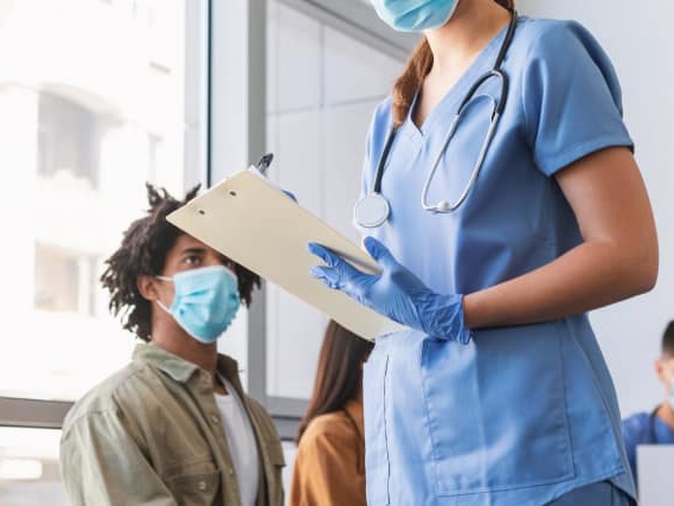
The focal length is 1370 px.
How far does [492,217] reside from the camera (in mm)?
1421

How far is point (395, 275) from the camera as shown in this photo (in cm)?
142

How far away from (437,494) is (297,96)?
9.95 ft

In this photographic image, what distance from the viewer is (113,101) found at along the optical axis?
11.8ft

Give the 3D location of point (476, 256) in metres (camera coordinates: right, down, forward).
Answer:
(0.14, 0.00, 1.43)

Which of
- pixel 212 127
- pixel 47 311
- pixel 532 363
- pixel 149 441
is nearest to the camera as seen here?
pixel 532 363

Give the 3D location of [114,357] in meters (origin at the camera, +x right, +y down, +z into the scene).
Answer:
(-0.58, 0.27, 3.55)

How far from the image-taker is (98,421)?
2675 millimetres

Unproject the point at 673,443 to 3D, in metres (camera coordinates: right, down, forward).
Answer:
(1.07, 0.61, 4.48)

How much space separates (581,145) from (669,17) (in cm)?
385

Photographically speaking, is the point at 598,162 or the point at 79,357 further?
the point at 79,357

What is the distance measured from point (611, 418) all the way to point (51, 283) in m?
2.14

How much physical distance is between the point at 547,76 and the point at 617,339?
12.2ft

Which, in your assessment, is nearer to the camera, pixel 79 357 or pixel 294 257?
pixel 294 257

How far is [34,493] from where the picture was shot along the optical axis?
3.16 m

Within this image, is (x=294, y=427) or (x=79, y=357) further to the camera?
(x=294, y=427)

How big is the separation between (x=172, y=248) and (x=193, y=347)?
0.23 meters

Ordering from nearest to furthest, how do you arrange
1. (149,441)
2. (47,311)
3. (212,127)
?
(149,441), (47,311), (212,127)

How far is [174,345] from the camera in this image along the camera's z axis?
294cm

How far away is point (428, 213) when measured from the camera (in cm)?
147

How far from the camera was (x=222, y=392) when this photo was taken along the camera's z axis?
305cm

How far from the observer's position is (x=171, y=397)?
280 centimetres

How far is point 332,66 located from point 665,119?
1294mm
